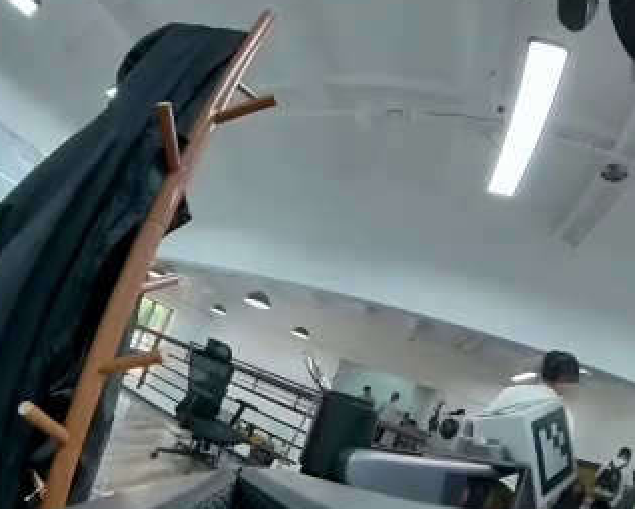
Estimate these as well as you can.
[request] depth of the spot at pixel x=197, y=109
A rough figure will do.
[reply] Estimated at 0.44 m.
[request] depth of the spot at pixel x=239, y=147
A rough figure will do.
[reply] Estimated at 3.90 m.
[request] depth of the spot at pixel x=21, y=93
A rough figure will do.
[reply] Estimated at 2.22 m.
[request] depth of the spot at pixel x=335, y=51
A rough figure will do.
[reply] Estimated at 2.62 m.
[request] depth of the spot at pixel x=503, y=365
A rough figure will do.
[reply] Estimated at 4.69 m.
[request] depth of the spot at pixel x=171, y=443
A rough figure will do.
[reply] Estimated at 2.25 m.
